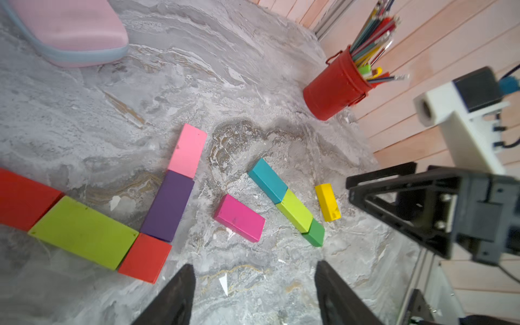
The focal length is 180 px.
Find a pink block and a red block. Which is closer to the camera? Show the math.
Pink block: at (235, 215), depth ~ 21.1 cm
Red block: at (141, 265), depth ~ 14.9 cm
Depths: 14.9 < 21.1
Closer: red block
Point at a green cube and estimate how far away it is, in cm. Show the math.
Location: (315, 236)
Edge pixels: (309, 242), (322, 225)
Size in pixels = sqrt((322 - 309)**2 + (242 - 225)**2) = 21 px
Real size ~ 3.3 cm
Distance = focal length * real size / size in pixels = 180 * 3.3 / 21 = 28.3 cm
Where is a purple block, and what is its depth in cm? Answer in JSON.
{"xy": [159, 226], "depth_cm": 16.5}
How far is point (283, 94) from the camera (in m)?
0.380
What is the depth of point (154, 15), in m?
0.260
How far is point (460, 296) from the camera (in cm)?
52.6
